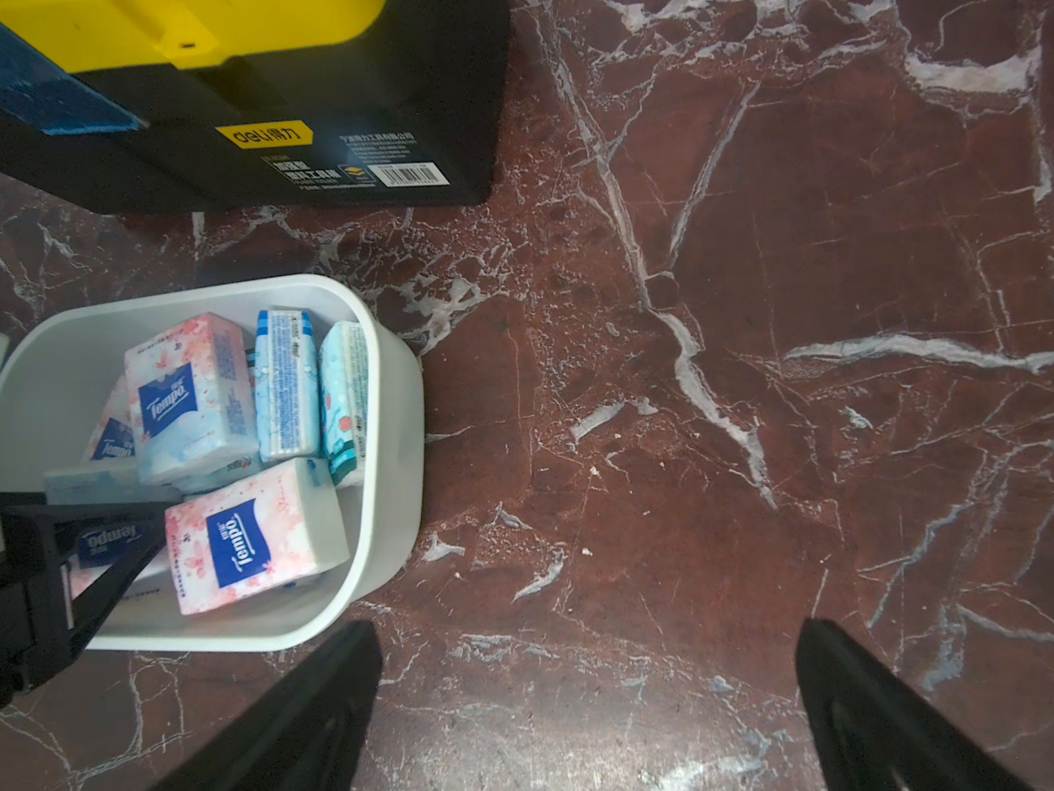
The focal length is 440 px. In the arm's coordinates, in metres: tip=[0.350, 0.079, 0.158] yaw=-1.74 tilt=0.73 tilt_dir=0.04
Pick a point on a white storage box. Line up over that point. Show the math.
White storage box: at (58, 377)
Spot straight below the gripper: (635, 563)
Error right in the picture: about -0.349 m
Error up in the picture: about 0.095 m
Picture right, in the arm's axes = (cos(yaw), sin(yaw)) = (cos(-1.74), sin(-1.74)) = (-0.168, -0.986)
Picture up, in the arm's axes = (-sin(yaw), cos(yaw)) = (0.986, -0.168)
Move = error right * picture right + error up * picture up = -0.349 * (-0.168, -0.986) + 0.095 * (0.986, -0.168) = (0.152, 0.328) m
New position = tip + move = (0.350, 0.079) + (0.152, 0.328) = (0.502, 0.407) m
Distance to move = sqrt(0.152^2 + 0.328^2) = 0.362 m
Lined up before moving (within 0.02 m)? 0.362 >= 0.02, so no
